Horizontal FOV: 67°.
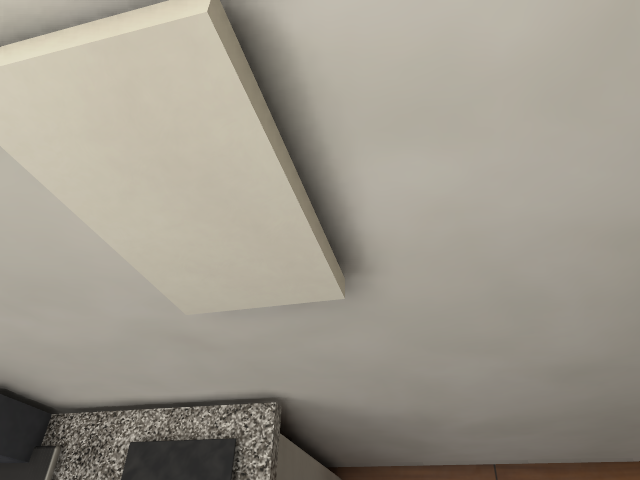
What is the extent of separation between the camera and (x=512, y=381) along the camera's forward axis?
1.004m

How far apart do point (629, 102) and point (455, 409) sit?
3.055 feet

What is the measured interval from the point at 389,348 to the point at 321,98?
573 mm

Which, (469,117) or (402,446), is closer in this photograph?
(469,117)

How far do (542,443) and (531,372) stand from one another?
63.3 centimetres

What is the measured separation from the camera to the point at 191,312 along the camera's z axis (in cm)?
67.1

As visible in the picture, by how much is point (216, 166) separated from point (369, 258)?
0.276m

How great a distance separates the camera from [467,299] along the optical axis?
720mm

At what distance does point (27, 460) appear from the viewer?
3.821ft

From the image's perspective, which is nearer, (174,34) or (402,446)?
(174,34)

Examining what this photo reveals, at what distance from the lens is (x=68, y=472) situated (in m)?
1.146

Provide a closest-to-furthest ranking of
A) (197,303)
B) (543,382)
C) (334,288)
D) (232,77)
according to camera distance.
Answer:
(232,77) < (334,288) < (197,303) < (543,382)

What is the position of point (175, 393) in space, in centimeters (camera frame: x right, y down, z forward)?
(-34.3, 36.5, 114.1)

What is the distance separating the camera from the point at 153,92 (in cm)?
36.5

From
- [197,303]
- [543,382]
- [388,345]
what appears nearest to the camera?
[197,303]

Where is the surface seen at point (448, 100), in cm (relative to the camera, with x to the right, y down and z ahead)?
(11.4, -12.3, 42.4)

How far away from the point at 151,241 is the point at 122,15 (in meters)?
0.251

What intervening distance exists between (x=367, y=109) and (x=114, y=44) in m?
0.212

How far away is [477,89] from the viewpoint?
41.4 cm

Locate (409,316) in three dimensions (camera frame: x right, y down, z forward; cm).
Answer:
(14.4, 12.3, 77.2)

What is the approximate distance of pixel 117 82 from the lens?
359 millimetres

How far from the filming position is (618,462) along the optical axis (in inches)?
63.24

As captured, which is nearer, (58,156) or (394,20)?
(394,20)
